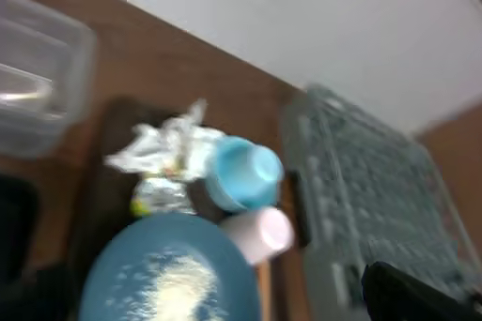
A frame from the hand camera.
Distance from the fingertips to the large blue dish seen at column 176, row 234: 287 mm.
